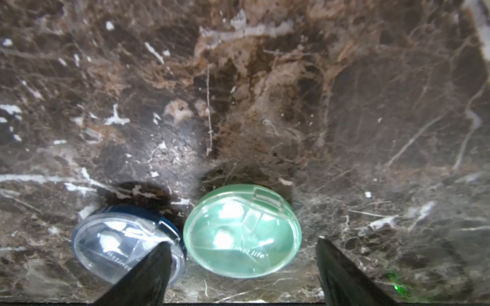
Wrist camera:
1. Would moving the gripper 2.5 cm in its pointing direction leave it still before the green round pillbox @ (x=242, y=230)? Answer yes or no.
No
